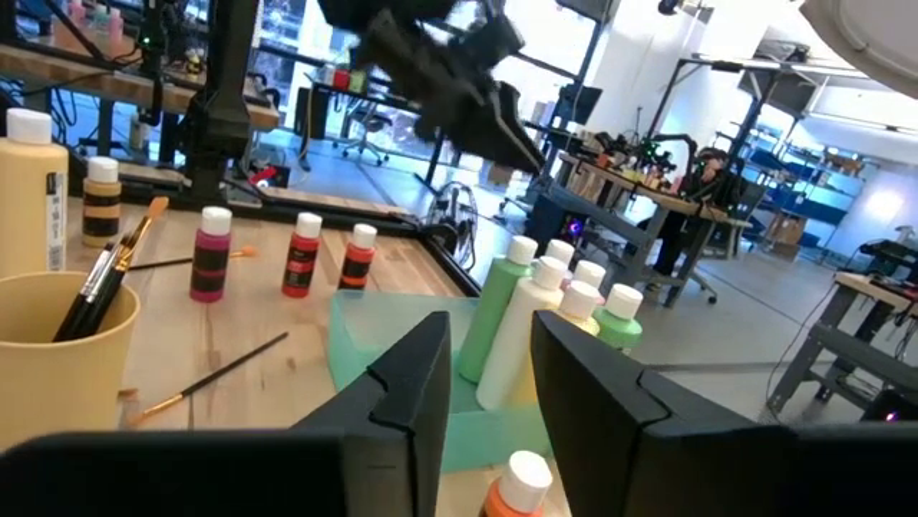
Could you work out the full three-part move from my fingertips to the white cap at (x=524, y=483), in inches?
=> right 1.1, down 6.1, forward 4.0
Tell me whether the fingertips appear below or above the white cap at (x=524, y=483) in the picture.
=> above
